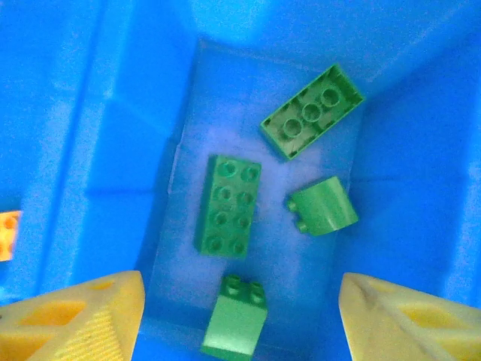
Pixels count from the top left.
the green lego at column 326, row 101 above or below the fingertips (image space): Above
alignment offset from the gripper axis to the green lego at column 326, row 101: Right: 5.5 centimetres, up: 3.2 centimetres
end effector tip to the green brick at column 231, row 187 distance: 9.7 centimetres
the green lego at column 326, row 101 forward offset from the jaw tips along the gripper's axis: 12.9 centimetres
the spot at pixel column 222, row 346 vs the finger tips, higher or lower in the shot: Lower
